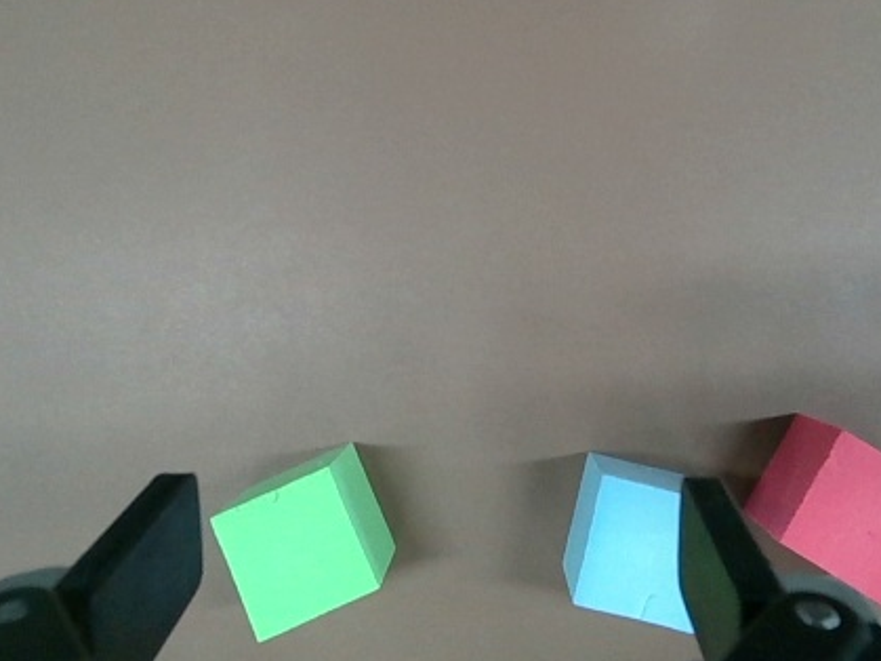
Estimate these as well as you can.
To wedge a folded napkin into the gap between the green cube at pixel (308, 548) and the pink cube at pixel (831, 499), which side of the green cube at pixel (308, 548) should it go against, from the camera's view: right or left?
A: left
B: right
B: right
Which direction, right or left, in the image should the pink cube at pixel (831, 499) be carried to place it onto the green cube at pixel (308, 548)?
A: right
B: left
B: left
